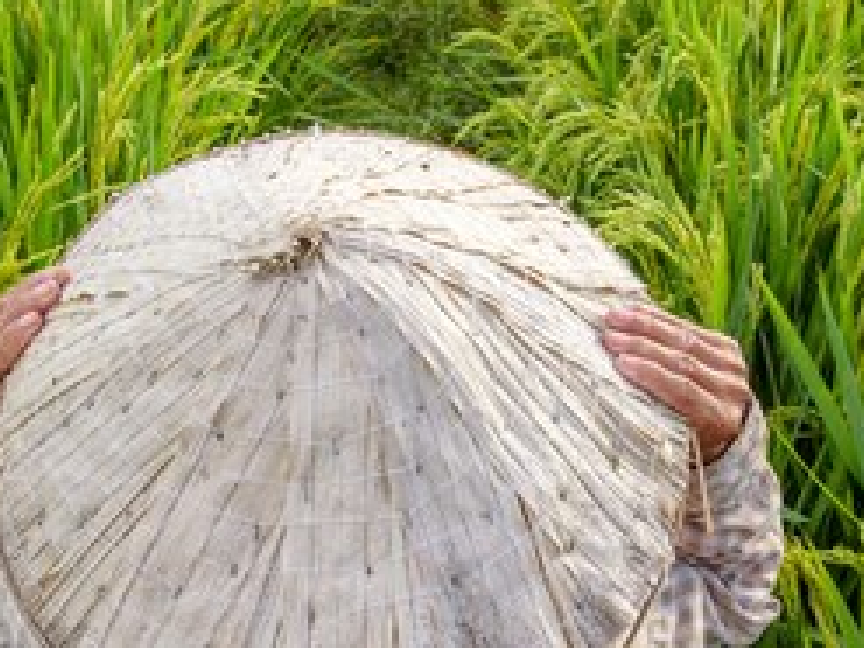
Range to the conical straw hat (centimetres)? 91.1 centimetres
